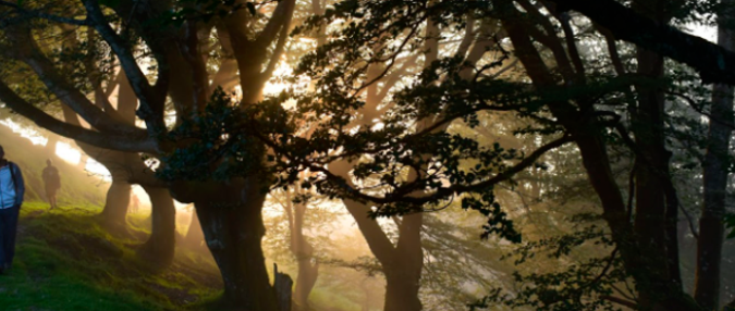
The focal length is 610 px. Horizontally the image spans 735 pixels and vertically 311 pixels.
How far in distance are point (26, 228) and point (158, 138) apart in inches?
382

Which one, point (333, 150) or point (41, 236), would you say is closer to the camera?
point (333, 150)

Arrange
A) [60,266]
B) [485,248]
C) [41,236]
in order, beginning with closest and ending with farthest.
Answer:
1. [60,266]
2. [41,236]
3. [485,248]

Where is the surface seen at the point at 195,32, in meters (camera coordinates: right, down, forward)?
(-3.12, -2.24, 11.13)

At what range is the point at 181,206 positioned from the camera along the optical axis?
53818 mm

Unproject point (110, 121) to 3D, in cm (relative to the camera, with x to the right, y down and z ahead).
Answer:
(-540, -72, 1293)

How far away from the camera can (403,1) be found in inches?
333

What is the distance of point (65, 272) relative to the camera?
12349 mm

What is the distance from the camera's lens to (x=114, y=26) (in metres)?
14.7

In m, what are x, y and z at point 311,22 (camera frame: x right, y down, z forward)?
(-0.80, -1.93, 8.87)

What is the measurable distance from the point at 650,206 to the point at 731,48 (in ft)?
21.8

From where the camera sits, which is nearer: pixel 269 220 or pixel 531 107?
pixel 531 107

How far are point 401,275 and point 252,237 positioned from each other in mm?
5309

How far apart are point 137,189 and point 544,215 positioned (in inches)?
1492

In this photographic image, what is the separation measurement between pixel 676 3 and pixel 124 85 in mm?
15993

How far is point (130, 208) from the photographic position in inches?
1576

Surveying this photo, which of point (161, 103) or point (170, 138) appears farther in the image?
point (161, 103)

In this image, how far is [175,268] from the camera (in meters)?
18.7

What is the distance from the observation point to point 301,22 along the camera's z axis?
19.8m

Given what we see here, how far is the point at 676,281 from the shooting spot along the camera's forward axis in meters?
11.1

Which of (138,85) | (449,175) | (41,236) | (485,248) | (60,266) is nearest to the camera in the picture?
(449,175)

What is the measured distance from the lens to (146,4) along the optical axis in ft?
35.0

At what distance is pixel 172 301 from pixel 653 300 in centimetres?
1003
